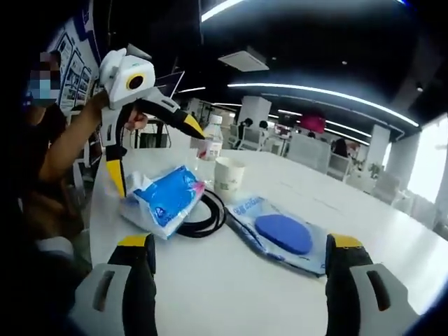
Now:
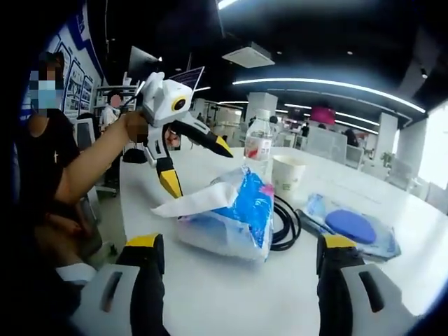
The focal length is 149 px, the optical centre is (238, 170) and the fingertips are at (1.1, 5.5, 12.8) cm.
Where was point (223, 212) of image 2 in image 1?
[139, 193]
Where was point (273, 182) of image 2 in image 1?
[213, 180]
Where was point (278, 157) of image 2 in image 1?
[219, 159]
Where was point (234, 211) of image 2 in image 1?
[147, 194]
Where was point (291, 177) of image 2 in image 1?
[228, 177]
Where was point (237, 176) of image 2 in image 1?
[171, 171]
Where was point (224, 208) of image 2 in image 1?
[139, 190]
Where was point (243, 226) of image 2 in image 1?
[148, 205]
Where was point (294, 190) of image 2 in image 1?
[233, 190]
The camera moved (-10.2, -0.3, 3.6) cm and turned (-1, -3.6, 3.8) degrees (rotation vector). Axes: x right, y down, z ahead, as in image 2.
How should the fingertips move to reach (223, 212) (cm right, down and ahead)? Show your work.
Same point in image 1: (139, 193)
Lens distortion: too large to triangulate
Estimated depth ≈ 13.4 cm
Right of the camera = (x - centre x) · depth / focal length = (223 - 238) · 13.4 / 149 = -1.3 cm
Down from the camera = (y - centre y) · depth / focal length = (212 - 170) · 13.4 / 149 = 3.8 cm
Offset = (right, down, depth) - fingertips = (-1.3, 3.8, 13.4) - (1.1, 5.5, 12.8) = (-2.4, -1.7, 0.6) cm
Is that point where the fingertips would close? maybe
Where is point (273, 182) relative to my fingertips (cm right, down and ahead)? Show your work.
Same point in image 1: (213, 180)
Lens distortion: small
With the camera's turn undone = (213, 180) rotated by (1, 3.6, -3.8) degrees = (223, 179)
Parallax in x = 223 - 273 = -50 px
Pixels from centre = 223 - 238 = -15 px
Depth = (focal length · move right - pixels from centre · move ahead) / parallax = (149 · (-10.2) - (-15) · 3.6) / (-50) = (-1519.8 - (-54)) / (-50) = -1465.8 / (-50) = 29.3 cm
Right of the camera = (x - centre x) · depth / focal length = (273 - 238) · 29.3 / 149 = 6.9 cm
Down from the camera = (y - centre y) · depth / focal length = (182 - 170) · 29.3 / 149 = 2.4 cm
Offset = (right, down, depth) - fingertips = (6.9, 2.4, 29.3) - (1.1, 5.5, 12.8) = (5.8, -3.1, 16.5) cm
Is that point where the fingertips would close? no
